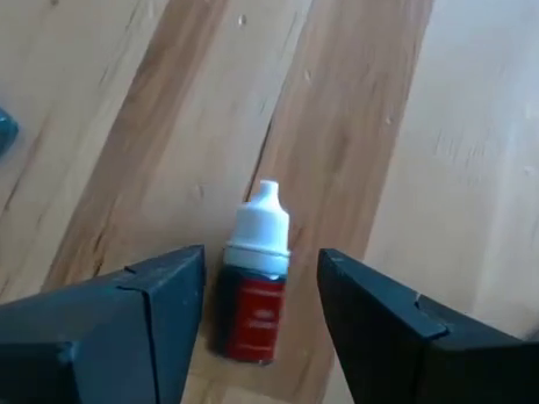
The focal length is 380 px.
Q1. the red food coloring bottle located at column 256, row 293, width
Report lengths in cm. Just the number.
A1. 1.7

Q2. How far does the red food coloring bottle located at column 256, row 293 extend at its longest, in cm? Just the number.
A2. 5.1

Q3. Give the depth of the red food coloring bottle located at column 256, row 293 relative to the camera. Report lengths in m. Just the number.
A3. 0.097

